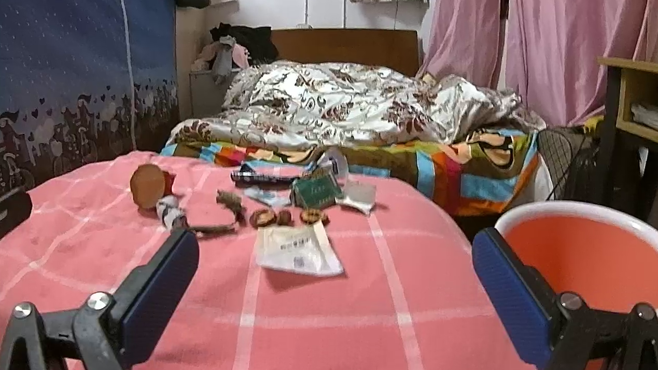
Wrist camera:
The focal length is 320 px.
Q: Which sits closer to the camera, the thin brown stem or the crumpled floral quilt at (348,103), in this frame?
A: Checking the thin brown stem against the crumpled floral quilt, the one with less depth is the thin brown stem.
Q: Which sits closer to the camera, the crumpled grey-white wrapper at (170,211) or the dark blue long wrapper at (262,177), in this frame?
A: Checking the crumpled grey-white wrapper at (170,211) against the dark blue long wrapper at (262,177), the one with less depth is the crumpled grey-white wrapper.
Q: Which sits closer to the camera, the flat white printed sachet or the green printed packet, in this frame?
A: Checking the flat white printed sachet against the green printed packet, the one with less depth is the flat white printed sachet.
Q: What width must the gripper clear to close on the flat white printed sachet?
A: The breadth of the flat white printed sachet is about 6.3 centimetres.
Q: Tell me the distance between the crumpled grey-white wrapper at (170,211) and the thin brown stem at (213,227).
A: The 3D distance between the crumpled grey-white wrapper at (170,211) and the thin brown stem comes to 5.2 centimetres.
